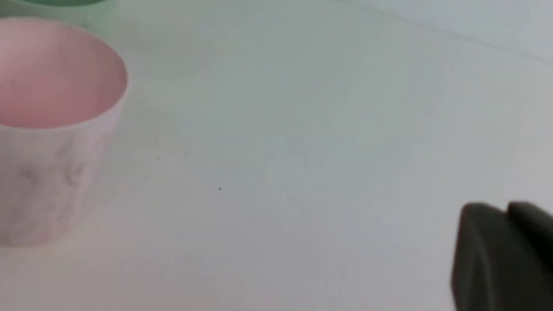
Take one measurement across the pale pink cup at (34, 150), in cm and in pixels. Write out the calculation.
Actual size ≈ 10.4 cm
Edge pixels: (34, 18), (34, 244)
Apparent size = 244 - 18 = 226 px
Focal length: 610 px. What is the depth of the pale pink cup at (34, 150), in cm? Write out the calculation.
Depth = focal length * actual size / apparent size = 610 * 10.4 / 226 = 28.1 cm
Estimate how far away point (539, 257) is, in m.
0.093
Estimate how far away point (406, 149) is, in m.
0.429
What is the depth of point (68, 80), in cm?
29.6
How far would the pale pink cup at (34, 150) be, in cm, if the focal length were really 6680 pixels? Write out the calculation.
Depth = focal length * actual size / apparent size = 6680 * 10.4 / 226 = 307.4 cm
